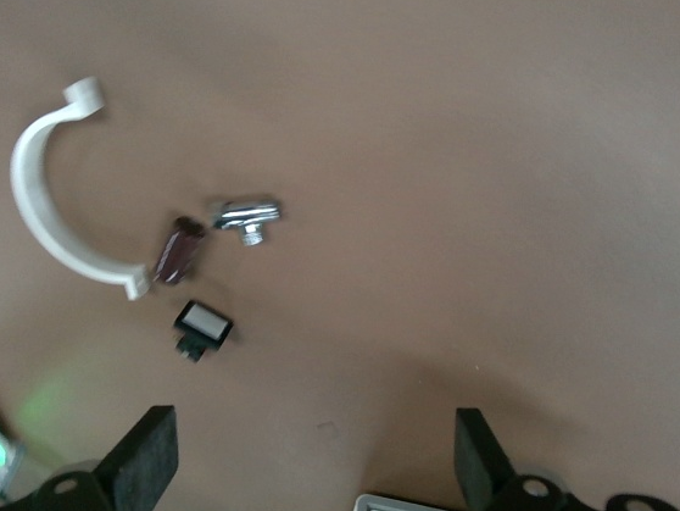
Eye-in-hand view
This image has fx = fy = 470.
### Compute the depth of the white clamp in camera coordinates. I need it in inches. Tell me briefly. (Use can't see it if it's out of view.)
Roughly 16.8 in from the viewpoint.

### Give the pixel coordinates of the metal fitting. (Use can't see it if it's out of view.)
column 249, row 216

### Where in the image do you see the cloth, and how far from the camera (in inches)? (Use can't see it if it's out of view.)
can't see it

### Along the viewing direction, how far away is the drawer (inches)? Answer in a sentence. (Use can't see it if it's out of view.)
can't see it

### Could you check if the spot at pixel column 619, row 309 is closer to the camera than 30 in?
yes

